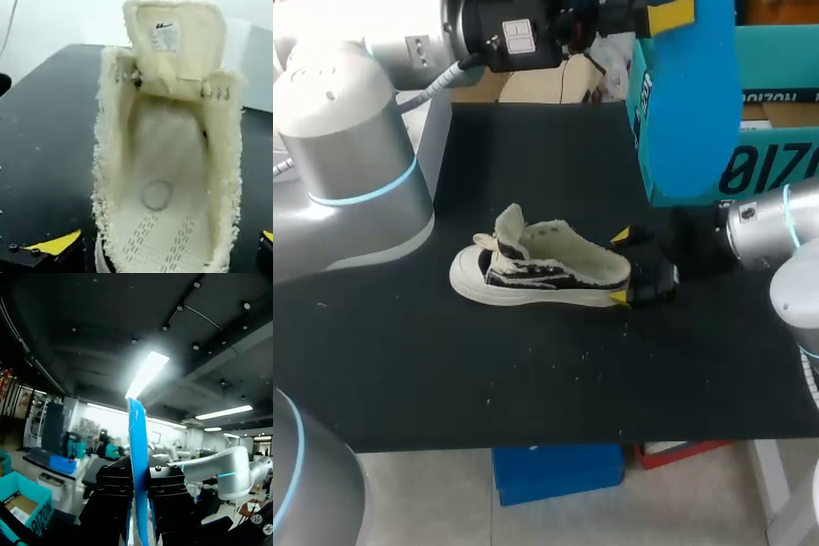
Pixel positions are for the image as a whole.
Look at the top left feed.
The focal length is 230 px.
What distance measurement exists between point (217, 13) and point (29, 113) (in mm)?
238

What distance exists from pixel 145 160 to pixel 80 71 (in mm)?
299

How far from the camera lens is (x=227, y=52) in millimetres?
407

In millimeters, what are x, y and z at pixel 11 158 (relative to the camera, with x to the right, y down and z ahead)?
(-120, 18, 200)

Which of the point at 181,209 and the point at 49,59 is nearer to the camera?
the point at 181,209

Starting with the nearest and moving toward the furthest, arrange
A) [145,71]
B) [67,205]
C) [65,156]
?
1. [67,205]
2. [145,71]
3. [65,156]

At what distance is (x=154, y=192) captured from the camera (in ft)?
0.55

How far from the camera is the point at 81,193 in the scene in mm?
174

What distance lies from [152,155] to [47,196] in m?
0.09

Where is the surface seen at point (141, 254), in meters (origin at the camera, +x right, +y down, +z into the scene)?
(0.001, 0.067, 0.121)

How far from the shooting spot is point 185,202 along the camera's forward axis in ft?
0.52

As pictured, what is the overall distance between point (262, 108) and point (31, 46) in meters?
1.61

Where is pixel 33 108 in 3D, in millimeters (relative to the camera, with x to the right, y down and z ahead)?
(-136, -38, 287)

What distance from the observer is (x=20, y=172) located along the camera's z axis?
187mm

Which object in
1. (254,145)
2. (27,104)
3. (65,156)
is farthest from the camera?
(27,104)

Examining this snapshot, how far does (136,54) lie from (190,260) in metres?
0.14

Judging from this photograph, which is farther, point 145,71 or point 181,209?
point 145,71

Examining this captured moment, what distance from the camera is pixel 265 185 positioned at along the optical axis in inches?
7.78

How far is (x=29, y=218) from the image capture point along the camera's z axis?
14.8 centimetres

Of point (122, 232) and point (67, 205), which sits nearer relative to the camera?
point (122, 232)

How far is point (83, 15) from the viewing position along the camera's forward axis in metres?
1.40

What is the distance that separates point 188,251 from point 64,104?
246mm

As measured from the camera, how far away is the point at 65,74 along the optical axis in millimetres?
410
